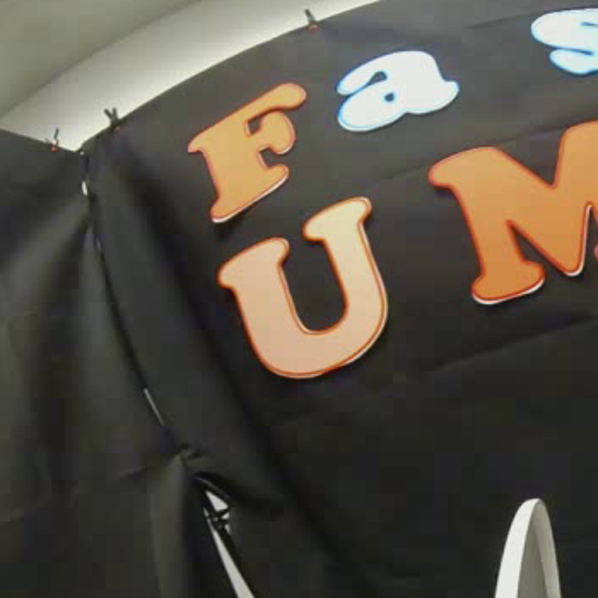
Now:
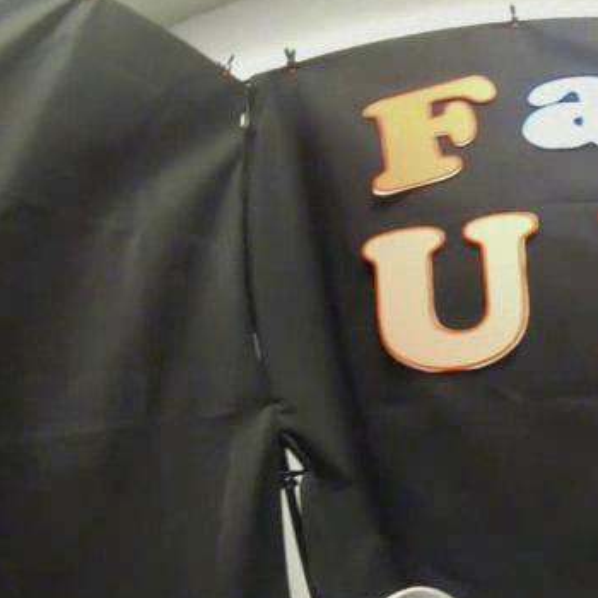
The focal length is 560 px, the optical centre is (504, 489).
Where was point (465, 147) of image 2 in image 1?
[288, 153]
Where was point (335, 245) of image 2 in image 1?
[197, 282]
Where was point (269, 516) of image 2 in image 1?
[206, 560]
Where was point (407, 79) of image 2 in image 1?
[221, 106]
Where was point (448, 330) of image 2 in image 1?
[316, 331]
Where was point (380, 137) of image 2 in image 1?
[207, 167]
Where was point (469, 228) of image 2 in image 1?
[307, 227]
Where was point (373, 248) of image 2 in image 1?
[227, 274]
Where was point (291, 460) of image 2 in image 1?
[213, 501]
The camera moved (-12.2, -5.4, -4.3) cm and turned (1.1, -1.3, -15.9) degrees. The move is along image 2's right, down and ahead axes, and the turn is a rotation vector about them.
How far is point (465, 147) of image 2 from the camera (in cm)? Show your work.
In image 1: (288, 153)
Lens distortion: too large to triangulate
Depth ≈ 96.3 cm
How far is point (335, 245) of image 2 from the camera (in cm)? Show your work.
In image 1: (197, 282)
Lens distortion: too large to triangulate
Depth ≈ 106.2 cm
